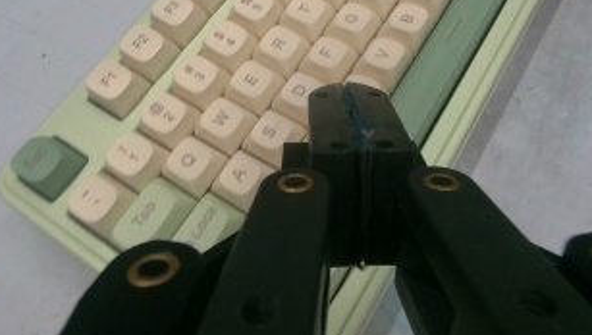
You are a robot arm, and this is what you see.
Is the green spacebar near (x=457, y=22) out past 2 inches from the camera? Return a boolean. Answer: true
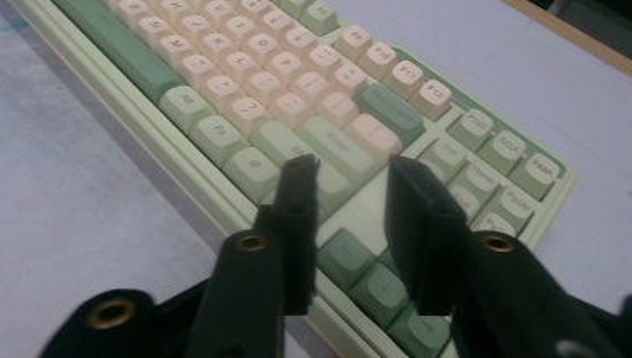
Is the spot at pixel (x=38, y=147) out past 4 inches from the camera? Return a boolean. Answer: true
